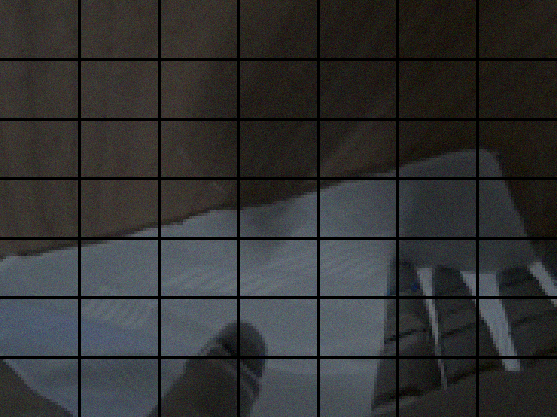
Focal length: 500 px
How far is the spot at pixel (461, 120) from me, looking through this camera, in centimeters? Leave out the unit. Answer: 12
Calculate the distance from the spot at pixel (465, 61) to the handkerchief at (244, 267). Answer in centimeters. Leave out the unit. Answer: 12
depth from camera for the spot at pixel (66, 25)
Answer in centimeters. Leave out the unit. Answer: 11
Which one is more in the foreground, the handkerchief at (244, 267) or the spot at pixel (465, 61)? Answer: spot at pixel (465, 61)
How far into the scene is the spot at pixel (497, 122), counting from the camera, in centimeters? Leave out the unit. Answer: 12
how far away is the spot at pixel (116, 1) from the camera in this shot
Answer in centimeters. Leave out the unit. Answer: 10
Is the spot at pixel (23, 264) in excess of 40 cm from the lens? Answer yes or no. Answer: No
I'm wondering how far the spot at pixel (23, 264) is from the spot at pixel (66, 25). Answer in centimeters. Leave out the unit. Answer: 14
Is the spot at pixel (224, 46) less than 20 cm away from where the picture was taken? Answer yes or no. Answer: Yes
